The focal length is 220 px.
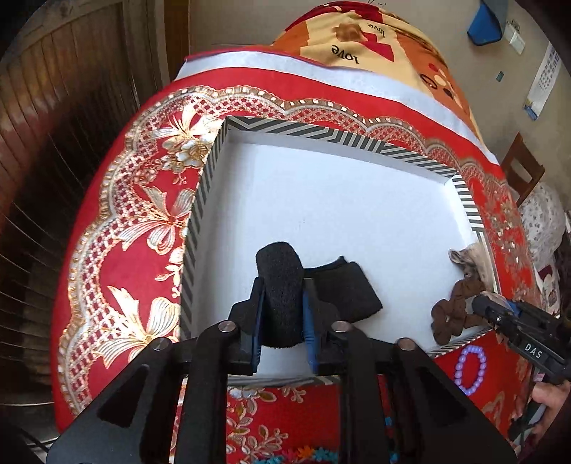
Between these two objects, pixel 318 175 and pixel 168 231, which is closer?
pixel 168 231

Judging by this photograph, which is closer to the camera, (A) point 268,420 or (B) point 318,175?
(A) point 268,420

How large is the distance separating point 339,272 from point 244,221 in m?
0.088

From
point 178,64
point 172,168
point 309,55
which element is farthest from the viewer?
point 178,64

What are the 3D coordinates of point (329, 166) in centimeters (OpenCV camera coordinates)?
(5.1, -7.4, 22.9)

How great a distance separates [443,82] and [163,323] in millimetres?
649

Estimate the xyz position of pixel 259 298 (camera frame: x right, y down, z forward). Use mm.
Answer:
(-11, 29, 97)

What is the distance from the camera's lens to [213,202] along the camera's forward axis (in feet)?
0.572

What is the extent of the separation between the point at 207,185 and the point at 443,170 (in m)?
0.304

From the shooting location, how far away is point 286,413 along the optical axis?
0.120 metres

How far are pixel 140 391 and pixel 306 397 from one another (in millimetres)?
125

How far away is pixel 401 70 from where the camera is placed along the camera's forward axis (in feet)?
0.881

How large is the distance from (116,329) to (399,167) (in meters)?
0.348

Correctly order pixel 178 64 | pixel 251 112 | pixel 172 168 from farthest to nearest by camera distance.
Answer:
pixel 178 64, pixel 251 112, pixel 172 168

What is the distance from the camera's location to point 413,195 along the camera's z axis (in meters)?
0.237

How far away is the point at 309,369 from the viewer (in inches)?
5.38

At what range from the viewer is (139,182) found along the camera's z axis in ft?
0.609

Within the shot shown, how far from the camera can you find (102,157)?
0.296 metres

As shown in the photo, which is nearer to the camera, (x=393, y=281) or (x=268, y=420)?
(x=268, y=420)

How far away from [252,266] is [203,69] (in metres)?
0.283

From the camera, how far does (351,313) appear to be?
0.440 feet

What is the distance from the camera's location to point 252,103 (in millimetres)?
231

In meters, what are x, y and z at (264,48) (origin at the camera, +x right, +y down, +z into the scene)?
(-0.028, -0.279, 0.243)
